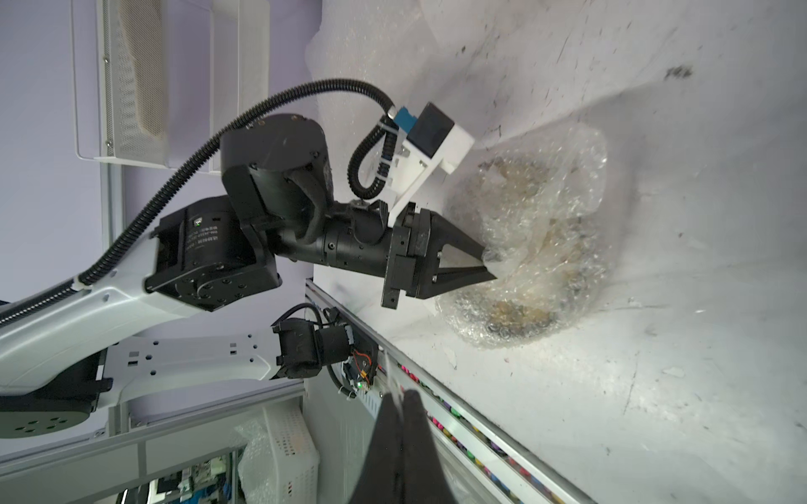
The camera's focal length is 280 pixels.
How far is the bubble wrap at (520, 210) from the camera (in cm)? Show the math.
Actual size ≈ 17.0 cm
Opposite edges: (519, 137), (523, 342)
Apparent size = √((523 - 519)² + (342 - 137)²) = 205 px
Depth = focal length · actual size / apparent size = 280 · 17.0 / 205 = 23.2 cm
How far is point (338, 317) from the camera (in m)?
0.586
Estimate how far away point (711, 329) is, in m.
0.161
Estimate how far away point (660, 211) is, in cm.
17.9
